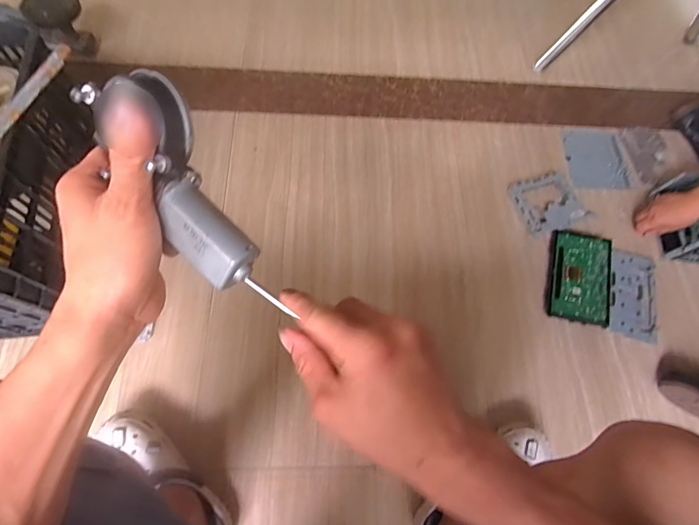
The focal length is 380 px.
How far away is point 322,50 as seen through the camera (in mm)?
1049

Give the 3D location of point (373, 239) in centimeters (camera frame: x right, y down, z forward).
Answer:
(5.4, -5.1, 85.0)

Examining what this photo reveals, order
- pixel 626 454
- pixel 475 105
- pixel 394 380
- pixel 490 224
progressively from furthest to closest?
pixel 475 105 > pixel 490 224 > pixel 626 454 > pixel 394 380

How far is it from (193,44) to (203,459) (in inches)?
39.46

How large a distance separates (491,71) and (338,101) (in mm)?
423

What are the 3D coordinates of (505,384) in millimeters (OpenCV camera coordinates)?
(298, 232, 730)

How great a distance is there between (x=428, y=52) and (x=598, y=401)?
944mm

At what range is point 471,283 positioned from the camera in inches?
32.04

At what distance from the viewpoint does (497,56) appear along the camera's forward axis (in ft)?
3.427

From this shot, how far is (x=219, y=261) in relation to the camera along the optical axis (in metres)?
0.237

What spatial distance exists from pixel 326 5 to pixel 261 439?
3.795ft

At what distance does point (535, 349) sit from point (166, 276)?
76.1 cm

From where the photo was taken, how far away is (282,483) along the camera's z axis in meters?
0.664

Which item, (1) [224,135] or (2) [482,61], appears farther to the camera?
(2) [482,61]

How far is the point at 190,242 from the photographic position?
0.795 ft

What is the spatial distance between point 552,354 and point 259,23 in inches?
43.37

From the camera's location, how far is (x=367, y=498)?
0.666 meters

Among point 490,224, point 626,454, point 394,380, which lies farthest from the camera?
point 490,224

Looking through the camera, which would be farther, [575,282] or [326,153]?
[326,153]

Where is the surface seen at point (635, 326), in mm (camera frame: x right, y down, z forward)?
(574, 129, 769)

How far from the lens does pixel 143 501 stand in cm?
31.7

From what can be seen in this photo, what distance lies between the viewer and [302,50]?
104.0 centimetres
